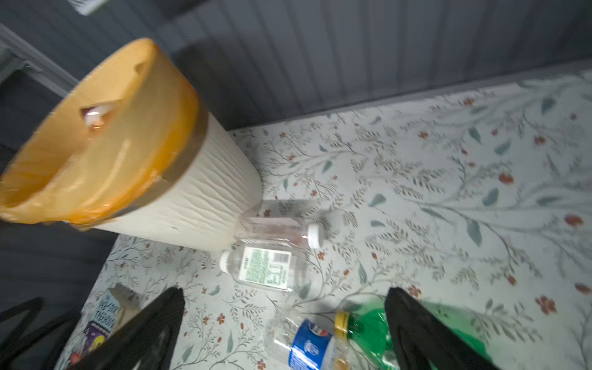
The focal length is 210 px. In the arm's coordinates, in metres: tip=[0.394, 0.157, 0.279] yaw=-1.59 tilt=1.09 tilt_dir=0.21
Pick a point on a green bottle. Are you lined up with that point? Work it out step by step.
Green bottle: pixel (360, 325)
Where the gripper would land if it went straight down: (359, 318)
Gap right in the picture ~ 0.001 m
Gap up in the picture ~ -0.008 m
Picture right, in the arm's axes = (cos(yaw), sin(yaw)) = (cos(-1.59), sin(-1.59)) = (-0.019, -1.000)
Picture up, in the arm's axes = (-sin(yaw), cos(yaw)) = (1.000, -0.019)
Move = gap right * picture right + gap up * picture up = 0.001 * (-0.019, -1.000) + (-0.008) * (1.000, -0.019) = (-0.008, -0.001) m
Goal = tip + move = (0.394, 0.157) + (-0.008, -0.001) = (0.386, 0.156) m
Length of the move = sqrt((-0.008)**2 + (-0.001)**2) = 0.008 m
Lined up (within 0.02 m)? 0.008 < 0.02, so yes
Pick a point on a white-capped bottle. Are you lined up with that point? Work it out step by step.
White-capped bottle: pixel (301, 344)
Where the gripper would land if it went straight down: (359, 318)
Gap right in the picture ~ -0.070 m
Gap up in the picture ~ -0.027 m
Picture right, in the arm's axes = (cos(yaw), sin(yaw)) = (cos(-1.59), sin(-1.59)) = (-0.019, -1.000)
Picture up, in the arm's axes = (-sin(yaw), cos(yaw)) = (1.000, -0.019)
Move = gap right * picture right + gap up * picture up = -0.070 * (-0.019, -1.000) + (-0.027) * (1.000, -0.019) = (-0.026, 0.071) m
Goal = tip + move = (0.394, 0.157) + (-0.026, 0.071) = (0.368, 0.228) m
Length of the move = sqrt((-0.026)**2 + 0.071**2) = 0.076 m
Lined up (within 0.02 m)? 0.076 >= 0.02, so no
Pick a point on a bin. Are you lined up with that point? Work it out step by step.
Bin: pixel (150, 174)
Where the gripper would land if it went straight down: (359, 318)
Gap right in the picture ~ -0.183 m
Gap up in the picture ~ 0.128 m
Picture right, in the arm's axes = (cos(yaw), sin(yaw)) = (cos(-1.59), sin(-1.59)) = (-0.019, -1.000)
Picture up, in the arm's axes = (-sin(yaw), cos(yaw)) = (1.000, -0.019)
Move = gap right * picture right + gap up * picture up = -0.183 * (-0.019, -1.000) + 0.128 * (1.000, -0.019) = (0.131, 0.181) m
Goal = tip + move = (0.394, 0.157) + (0.131, 0.181) = (0.525, 0.338) m
Length of the move = sqrt(0.131**2 + 0.181**2) = 0.223 m
Lined up (within 0.02 m)? 0.223 >= 0.02, so no
